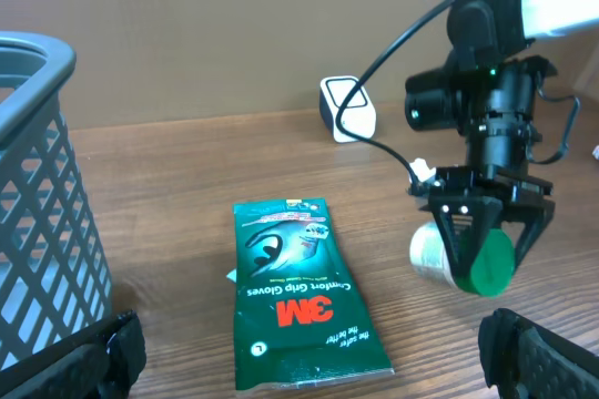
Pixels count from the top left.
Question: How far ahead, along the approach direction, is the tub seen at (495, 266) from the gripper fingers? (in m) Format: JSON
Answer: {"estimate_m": 0.205}

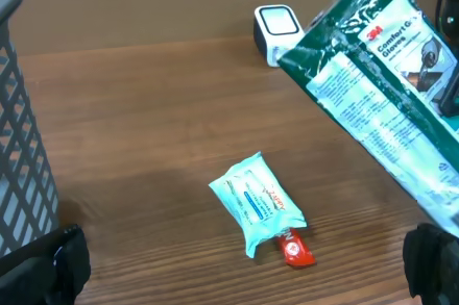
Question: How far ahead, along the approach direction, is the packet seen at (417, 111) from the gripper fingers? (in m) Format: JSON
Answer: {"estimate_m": 0.222}

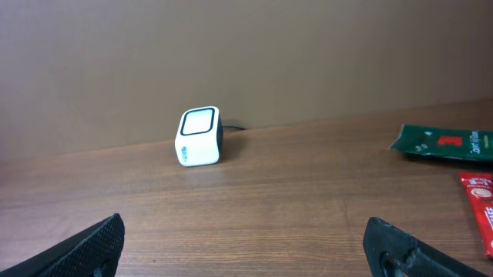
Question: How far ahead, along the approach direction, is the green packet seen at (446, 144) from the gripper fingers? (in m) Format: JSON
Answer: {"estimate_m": 0.290}

